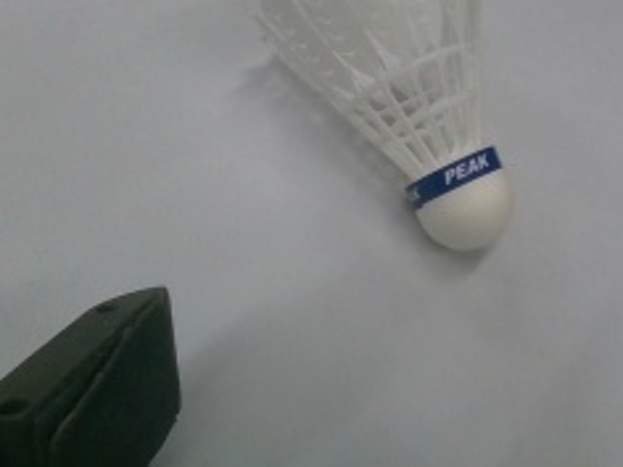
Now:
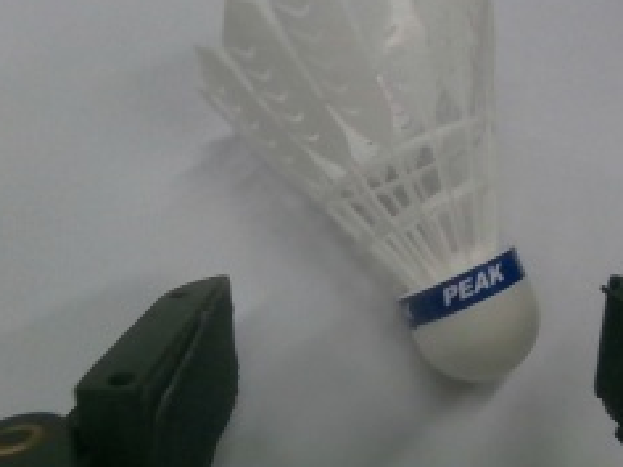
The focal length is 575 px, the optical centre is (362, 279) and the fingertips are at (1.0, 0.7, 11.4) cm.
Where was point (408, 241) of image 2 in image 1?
[417, 137]
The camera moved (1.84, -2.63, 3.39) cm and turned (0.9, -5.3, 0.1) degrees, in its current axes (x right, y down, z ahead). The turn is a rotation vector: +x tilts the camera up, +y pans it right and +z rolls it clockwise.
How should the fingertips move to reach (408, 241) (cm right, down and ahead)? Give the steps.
In image 1: (417, 137)
Lens distortion: small
Corrected for the turn = (417, 137) rotated by (-0.9, 5.3, -0.1) degrees = (471, 145)
Disparity in y = 145 − 241 = -96 px
Pixels from centre = 145 − 279 = -134 px
Depth = (focal length × move down − pixels from centre × move ahead) / disparity = (575 × (-2.63) − (-134) × 3.39) / (-96) = (-1512.25 − (-454.26)) / (-96) = -1057.99 / (-96) = 11.0 cm
Right of the camera = (x − centre x) × depth / focal length = (408 − 362) × 11.0 / 575 = 0.9 cm
Down from the camera = (y − centre y) × depth / focal length = (241 − 279) × 11.0 / 575 = -0.7 cm
Offset = (right, down, depth) − fingertips = (0.9, -0.7, 11.0) − (1.0, 0.7, 11.4) = (-0.1, -1.4, -0.4) cm
Between the fingers? maybe
